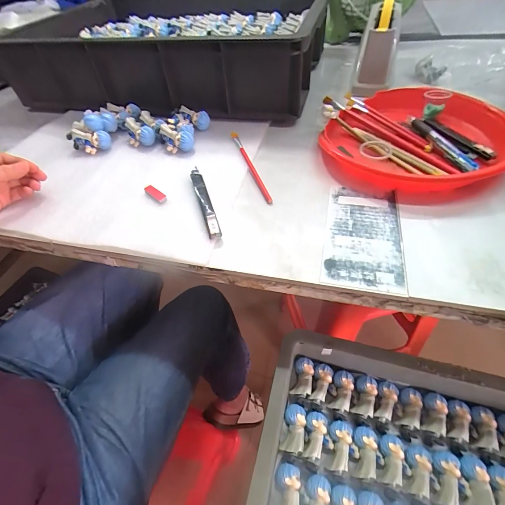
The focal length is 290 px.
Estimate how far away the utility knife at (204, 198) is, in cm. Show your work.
Edges: (194, 168), (216, 238)
Actual size parallel to the image plane ≈ 9.2 cm
Size in the image = √((216 − 194)² + (238 − 168)²) = 73 px
Depth = focal length × actual size / size in the image = 290 × 9.2 / 73 = 36.5 cm
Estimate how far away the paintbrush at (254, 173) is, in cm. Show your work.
Edges: (232, 132), (271, 204)
Actual size parallel to the image plane ≈ 11.5 cm
Size in the image = √((271 − 232)² + (204 − 132)²) = 82 px
Depth = focal length × actual size / size in the image = 290 × 11.5 / 82 = 40.7 cm
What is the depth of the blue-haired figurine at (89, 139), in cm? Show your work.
Edges: (66, 137), (111, 140)
Actual size parallel to the image plane ≈ 7.3 cm
Size in the image = √((111 − 66)² + (140 − 137)²) = 45 px
Depth = focal length × actual size / size in the image = 290 × 7.3 / 45 = 47.0 cm
